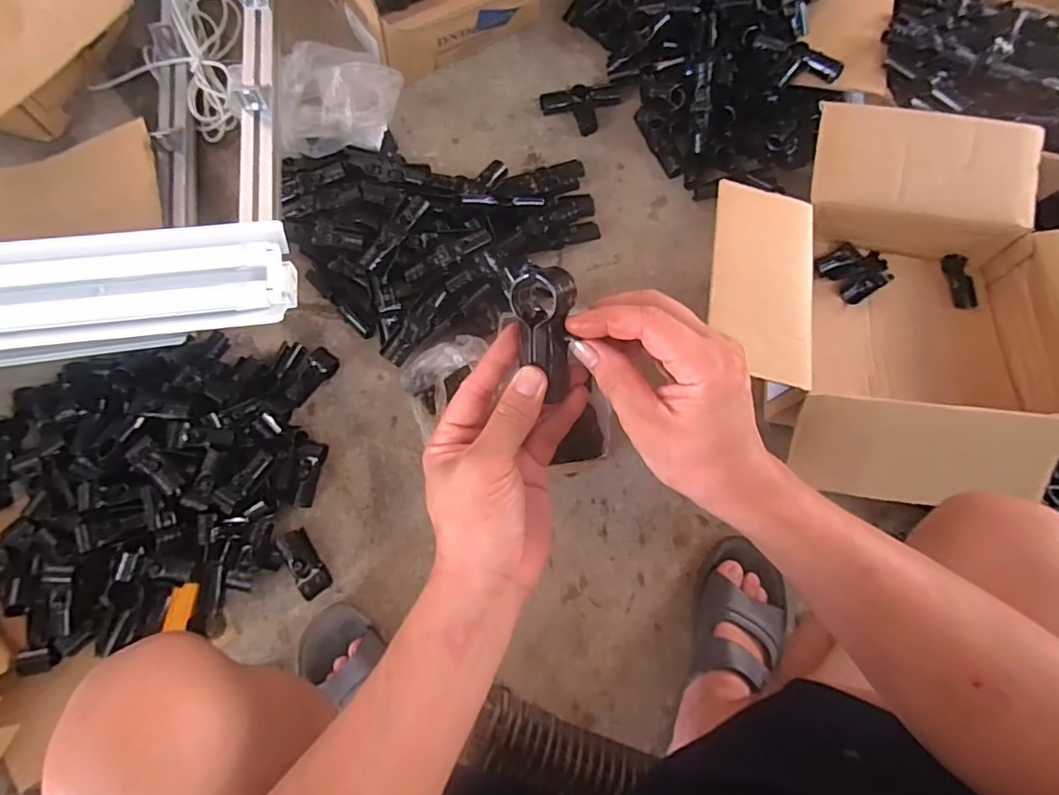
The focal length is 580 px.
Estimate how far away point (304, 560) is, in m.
0.689
